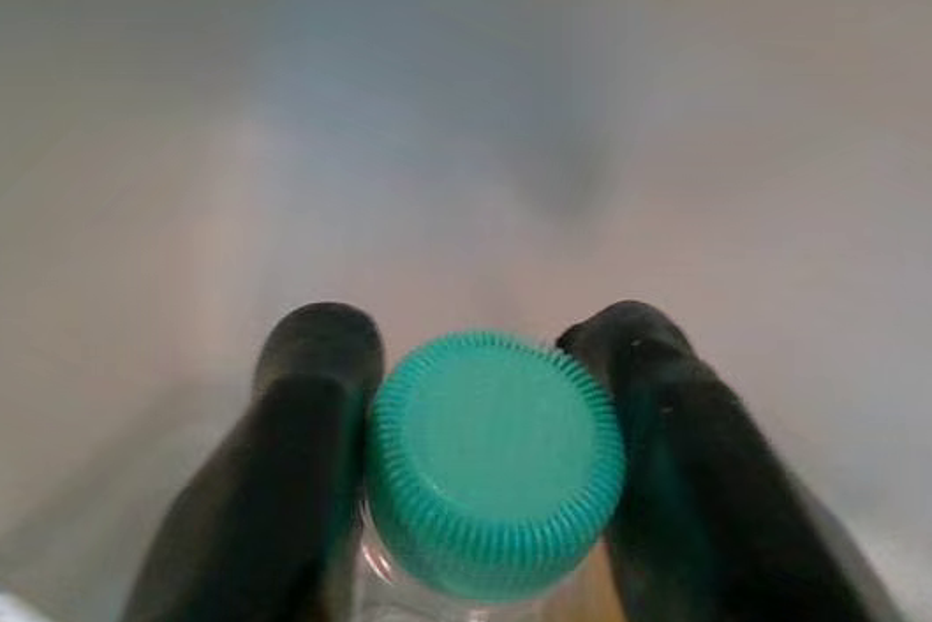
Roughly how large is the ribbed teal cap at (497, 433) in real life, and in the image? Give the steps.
Real span ≈ 3.1 cm
Edges: (489, 599), (502, 335)
Apparent span = √((502 - 489)² + (599 - 335)²) = 264 px
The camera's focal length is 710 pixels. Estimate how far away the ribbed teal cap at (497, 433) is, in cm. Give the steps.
Depth = focal length × real span / apparent span = 710 × 3.1 / 264 = 8.3 cm
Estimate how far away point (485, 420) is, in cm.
8.0
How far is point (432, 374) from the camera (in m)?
0.084
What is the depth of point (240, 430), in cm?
7.2
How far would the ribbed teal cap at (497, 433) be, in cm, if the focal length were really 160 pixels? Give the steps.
Depth = focal length × real span / apparent span = 160 × 3.1 / 264 = 1.9 cm
